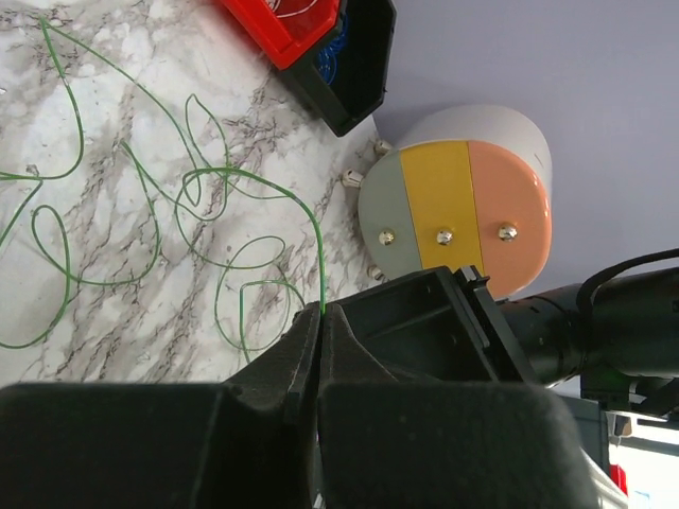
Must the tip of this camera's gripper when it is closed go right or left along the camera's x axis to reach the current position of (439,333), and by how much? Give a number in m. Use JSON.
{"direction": "right", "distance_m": 0.057}

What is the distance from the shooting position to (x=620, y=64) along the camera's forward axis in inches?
20.57

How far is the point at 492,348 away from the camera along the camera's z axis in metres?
0.213

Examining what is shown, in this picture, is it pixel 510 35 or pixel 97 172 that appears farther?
pixel 510 35

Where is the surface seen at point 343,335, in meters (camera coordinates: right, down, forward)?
(0.000, 0.020, 0.108)

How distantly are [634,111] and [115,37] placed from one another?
1.980ft

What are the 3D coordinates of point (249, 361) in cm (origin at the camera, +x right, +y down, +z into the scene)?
(-9.2, 10.0, 41.0)

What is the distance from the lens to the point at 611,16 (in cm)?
50.0

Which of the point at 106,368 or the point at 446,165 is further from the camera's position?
the point at 446,165

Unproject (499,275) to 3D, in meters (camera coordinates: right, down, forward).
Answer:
(0.199, 0.020, 0.530)

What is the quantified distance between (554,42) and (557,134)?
0.124 m

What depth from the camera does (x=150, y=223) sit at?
12.38 inches

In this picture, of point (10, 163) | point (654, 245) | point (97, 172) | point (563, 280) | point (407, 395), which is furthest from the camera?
point (563, 280)

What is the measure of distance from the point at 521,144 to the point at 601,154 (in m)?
0.197

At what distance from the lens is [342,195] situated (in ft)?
1.876

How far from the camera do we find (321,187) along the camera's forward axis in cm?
52.5

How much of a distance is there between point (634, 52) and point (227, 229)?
53.5 centimetres

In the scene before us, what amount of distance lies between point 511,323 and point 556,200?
1.665 ft

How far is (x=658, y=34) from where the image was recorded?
19.24 inches

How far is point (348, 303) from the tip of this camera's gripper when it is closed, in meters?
0.066

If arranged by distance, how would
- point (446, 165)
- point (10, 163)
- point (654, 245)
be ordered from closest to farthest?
1. point (10, 163)
2. point (446, 165)
3. point (654, 245)

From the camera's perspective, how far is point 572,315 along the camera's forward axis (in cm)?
24.6

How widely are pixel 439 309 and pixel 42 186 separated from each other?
0.807 ft

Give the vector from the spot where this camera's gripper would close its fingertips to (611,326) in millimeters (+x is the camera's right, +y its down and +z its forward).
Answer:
(154, 18, 77)

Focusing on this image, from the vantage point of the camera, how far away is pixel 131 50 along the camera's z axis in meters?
0.300

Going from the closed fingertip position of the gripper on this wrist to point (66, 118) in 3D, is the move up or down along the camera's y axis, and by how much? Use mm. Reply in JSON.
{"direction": "up", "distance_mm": 109}
